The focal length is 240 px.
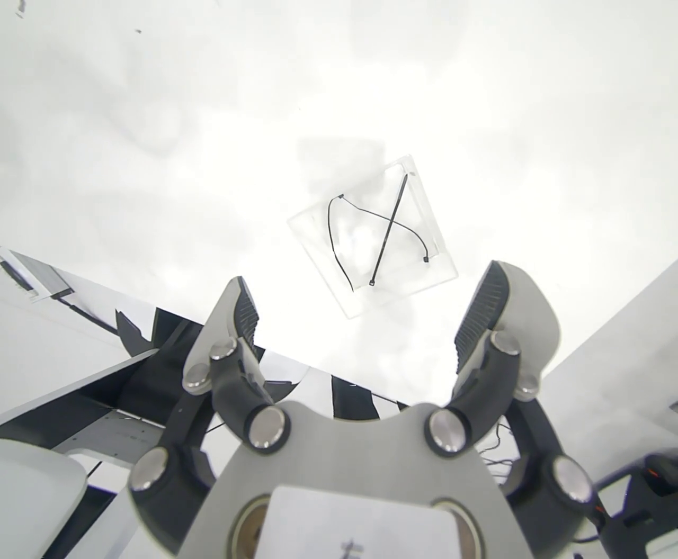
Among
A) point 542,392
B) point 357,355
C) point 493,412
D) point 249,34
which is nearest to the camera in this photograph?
point 493,412

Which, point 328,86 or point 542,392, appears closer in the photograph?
point 328,86

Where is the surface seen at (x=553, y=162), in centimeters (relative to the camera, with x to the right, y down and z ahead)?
(14.6, -7.4, 17.8)

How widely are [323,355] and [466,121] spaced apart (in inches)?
10.13

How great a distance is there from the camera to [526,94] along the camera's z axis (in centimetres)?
16.2

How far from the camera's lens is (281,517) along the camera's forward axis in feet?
0.146

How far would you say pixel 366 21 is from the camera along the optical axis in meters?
0.152

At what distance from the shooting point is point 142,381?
550mm

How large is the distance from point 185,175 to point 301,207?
0.330ft

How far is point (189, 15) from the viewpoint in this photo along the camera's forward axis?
15.7 cm

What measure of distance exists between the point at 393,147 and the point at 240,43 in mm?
126

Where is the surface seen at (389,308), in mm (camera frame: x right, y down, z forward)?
(30, 47, 237)

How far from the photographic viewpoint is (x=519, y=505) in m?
0.056

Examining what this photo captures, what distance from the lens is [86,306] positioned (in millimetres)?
1124

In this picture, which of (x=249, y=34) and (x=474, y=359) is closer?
(x=474, y=359)

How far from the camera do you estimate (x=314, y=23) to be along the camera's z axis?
0.507 feet

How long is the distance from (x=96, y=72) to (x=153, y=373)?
63.4 centimetres
